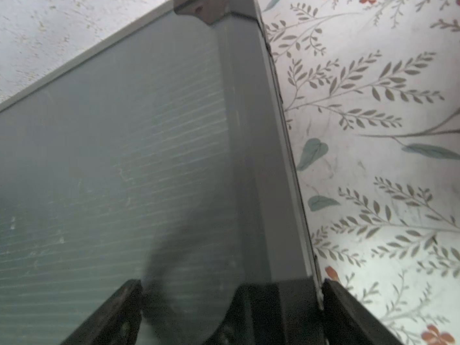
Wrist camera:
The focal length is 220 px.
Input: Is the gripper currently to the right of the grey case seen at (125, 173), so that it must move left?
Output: Yes
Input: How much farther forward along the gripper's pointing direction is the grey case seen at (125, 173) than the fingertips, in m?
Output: Roughly 0.045 metres
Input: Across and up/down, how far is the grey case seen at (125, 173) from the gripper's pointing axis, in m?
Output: Left 0.061 metres, then up 0.032 metres
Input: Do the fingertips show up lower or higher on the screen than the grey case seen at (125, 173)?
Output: Lower
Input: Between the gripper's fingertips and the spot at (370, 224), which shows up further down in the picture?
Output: The gripper's fingertips
